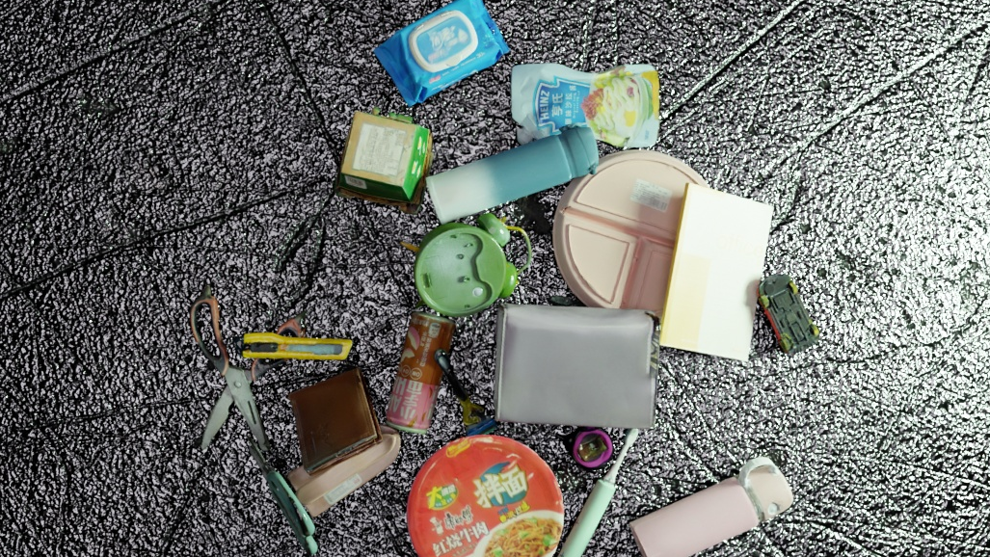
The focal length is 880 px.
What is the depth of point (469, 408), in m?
1.104
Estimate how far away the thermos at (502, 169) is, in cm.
112.0
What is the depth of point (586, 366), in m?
1.047
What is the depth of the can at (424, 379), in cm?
111.9
